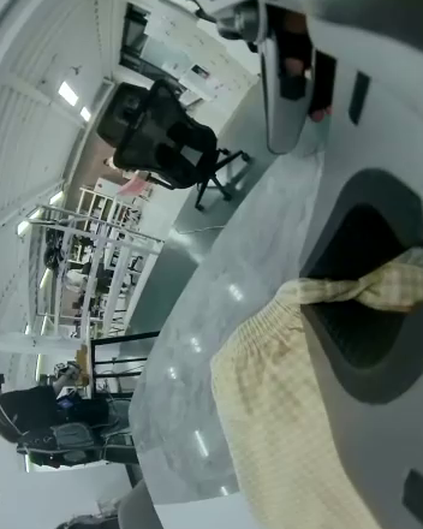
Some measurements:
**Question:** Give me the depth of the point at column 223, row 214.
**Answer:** 1.507 m

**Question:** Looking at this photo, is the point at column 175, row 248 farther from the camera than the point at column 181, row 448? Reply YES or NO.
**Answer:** YES

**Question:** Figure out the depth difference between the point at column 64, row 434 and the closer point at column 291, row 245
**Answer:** 0.348 m

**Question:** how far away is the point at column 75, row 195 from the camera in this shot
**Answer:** 5.019 m

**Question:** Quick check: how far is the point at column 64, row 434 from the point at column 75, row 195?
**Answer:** 6.595 m

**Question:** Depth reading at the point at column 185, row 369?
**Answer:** 0.218 m

